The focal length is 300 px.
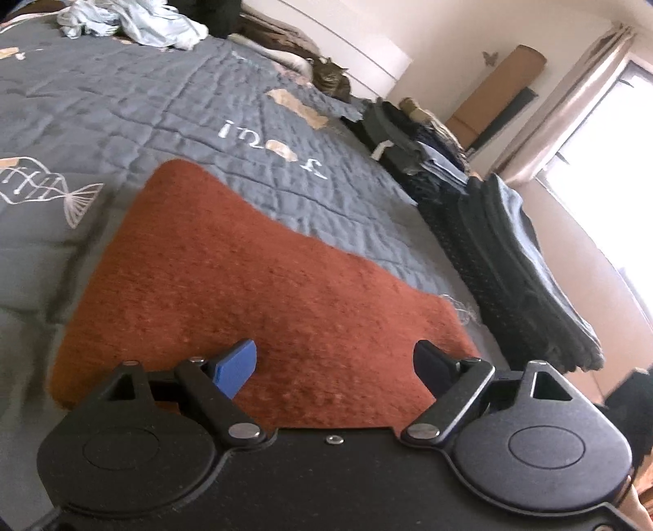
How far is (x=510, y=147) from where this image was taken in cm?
148.1

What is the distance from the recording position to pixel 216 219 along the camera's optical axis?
192 millimetres

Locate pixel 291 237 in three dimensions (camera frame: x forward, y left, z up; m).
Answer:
(0.244, 0.034, 0.026)

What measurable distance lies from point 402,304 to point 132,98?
418mm

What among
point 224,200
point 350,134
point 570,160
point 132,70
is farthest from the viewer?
point 570,160

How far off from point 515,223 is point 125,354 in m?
0.68

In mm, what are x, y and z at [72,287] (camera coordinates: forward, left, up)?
(132, 156, -11)

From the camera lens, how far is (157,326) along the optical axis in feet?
0.44

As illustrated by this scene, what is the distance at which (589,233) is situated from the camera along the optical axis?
1.23m

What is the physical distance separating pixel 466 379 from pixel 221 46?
46.66 inches

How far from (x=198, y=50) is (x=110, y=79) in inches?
19.13

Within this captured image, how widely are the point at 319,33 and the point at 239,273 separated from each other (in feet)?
5.67

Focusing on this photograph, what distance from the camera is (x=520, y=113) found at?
5.092 feet

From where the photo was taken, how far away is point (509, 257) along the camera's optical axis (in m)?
0.54

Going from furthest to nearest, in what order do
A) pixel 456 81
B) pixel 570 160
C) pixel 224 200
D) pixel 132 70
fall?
1. pixel 456 81
2. pixel 570 160
3. pixel 132 70
4. pixel 224 200

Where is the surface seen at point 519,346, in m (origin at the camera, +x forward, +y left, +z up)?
(0.459, -0.326, -0.136)

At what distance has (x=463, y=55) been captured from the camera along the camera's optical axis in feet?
5.34

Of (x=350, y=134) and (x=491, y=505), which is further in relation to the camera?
(x=350, y=134)

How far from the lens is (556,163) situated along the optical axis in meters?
1.44

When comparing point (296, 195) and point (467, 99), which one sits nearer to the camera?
point (296, 195)

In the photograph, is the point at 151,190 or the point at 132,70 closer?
the point at 151,190

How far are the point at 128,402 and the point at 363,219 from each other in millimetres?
436

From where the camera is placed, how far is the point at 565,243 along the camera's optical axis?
1285 mm
